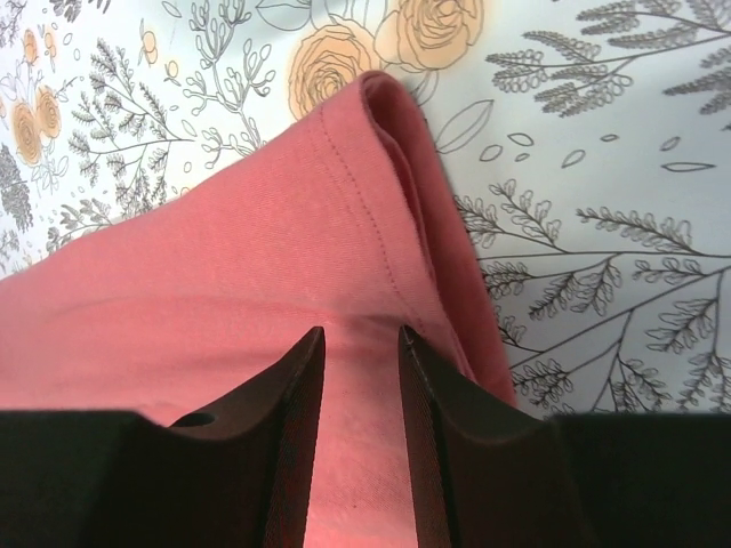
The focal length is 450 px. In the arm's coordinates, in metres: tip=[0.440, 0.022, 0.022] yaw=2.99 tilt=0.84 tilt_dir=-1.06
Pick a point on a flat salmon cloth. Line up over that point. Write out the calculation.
Flat salmon cloth: pixel (229, 263)
Spot straight below the gripper: (378, 328)
Error right in the image ≈ -0.075 m
Error up in the image ≈ 0.015 m
Image right, in the arm's axes = (cos(yaw), sin(yaw)) = (cos(2.99), sin(2.99)) = (-0.989, 0.151)
Image up, in the arm's axes = (-sin(yaw), cos(yaw)) = (-0.151, -0.989)
Move = error right * image right + error up * image up = -0.075 * (-0.989, 0.151) + 0.015 * (-0.151, -0.989) = (0.072, -0.026) m
New position = tip + move = (0.440, 0.022) + (0.072, -0.026) = (0.512, -0.004) m
Length of the move = sqrt(0.072^2 + (-0.026)^2) = 0.077 m
Lined up before the move (within 0.02 m)? 0.077 >= 0.02, so no
